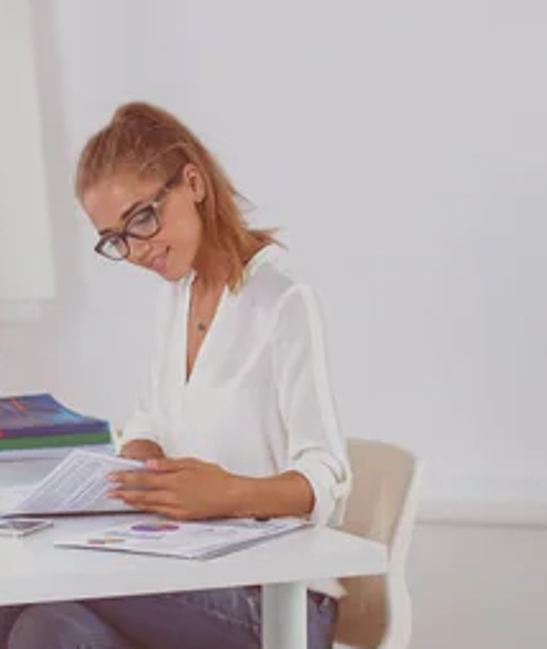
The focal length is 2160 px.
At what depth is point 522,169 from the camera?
196 inches

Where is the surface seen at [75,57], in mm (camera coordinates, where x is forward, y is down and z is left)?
(5099, -629, 467)

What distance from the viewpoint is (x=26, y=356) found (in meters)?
5.14

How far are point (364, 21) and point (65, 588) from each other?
279 cm

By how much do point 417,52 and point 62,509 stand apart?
96.2 inches

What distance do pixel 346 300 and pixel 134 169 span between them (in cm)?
203

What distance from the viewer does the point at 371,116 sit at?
5.01 meters

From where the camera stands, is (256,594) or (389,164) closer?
(256,594)

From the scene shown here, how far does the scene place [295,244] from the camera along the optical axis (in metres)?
5.07

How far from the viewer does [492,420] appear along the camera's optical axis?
16.4ft

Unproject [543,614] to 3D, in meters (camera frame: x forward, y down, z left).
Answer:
(4.94, 0.66, -0.61)

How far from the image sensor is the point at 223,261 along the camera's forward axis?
3129 mm

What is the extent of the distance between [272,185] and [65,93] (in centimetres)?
54

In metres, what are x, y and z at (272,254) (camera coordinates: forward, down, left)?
(3.17, -0.10, 0.00)

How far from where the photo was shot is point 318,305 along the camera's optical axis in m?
3.06

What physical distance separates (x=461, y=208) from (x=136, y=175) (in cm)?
204

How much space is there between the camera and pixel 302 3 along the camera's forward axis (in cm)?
503

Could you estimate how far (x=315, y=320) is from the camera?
3.04 m

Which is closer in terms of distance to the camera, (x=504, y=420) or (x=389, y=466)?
(x=389, y=466)

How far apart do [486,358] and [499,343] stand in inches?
1.8

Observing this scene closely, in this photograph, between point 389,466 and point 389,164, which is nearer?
point 389,466
